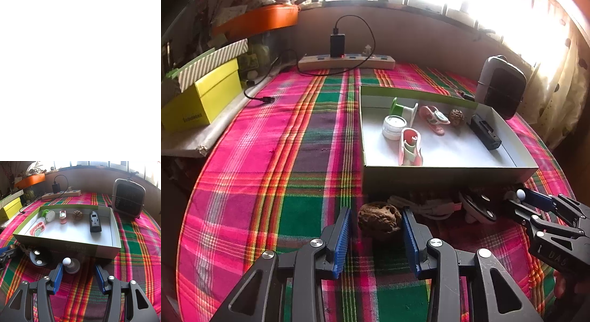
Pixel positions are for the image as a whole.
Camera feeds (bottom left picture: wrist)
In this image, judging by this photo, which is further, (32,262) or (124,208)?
(124,208)

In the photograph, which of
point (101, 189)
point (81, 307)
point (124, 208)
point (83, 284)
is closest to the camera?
point (81, 307)

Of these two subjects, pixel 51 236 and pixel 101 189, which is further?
pixel 101 189

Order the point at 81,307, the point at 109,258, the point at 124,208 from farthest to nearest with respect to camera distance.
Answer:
the point at 124,208, the point at 109,258, the point at 81,307

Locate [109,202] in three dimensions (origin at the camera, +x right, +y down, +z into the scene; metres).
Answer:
(0.144, -0.194, 0.323)

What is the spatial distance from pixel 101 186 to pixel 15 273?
0.62 m

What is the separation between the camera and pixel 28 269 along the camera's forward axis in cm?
11.9

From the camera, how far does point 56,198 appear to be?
15.13 inches

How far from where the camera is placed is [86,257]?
13.6cm

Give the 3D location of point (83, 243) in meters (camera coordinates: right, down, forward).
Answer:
(0.004, 0.002, 0.110)

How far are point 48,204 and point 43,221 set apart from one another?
20.1 centimetres

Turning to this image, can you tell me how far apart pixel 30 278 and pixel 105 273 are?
130mm

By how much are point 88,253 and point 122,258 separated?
7.1cm

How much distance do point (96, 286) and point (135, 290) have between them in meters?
0.06

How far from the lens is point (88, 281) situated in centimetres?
10.9

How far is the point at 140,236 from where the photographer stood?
0.546 ft

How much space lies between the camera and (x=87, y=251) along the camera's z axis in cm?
12.4

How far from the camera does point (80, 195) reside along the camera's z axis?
1.310 feet

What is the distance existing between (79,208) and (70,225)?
0.07 meters

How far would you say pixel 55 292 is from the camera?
2.48 inches

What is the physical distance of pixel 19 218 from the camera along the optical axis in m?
0.27

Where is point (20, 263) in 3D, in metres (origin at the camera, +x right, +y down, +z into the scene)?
(-0.134, 0.048, 0.127)
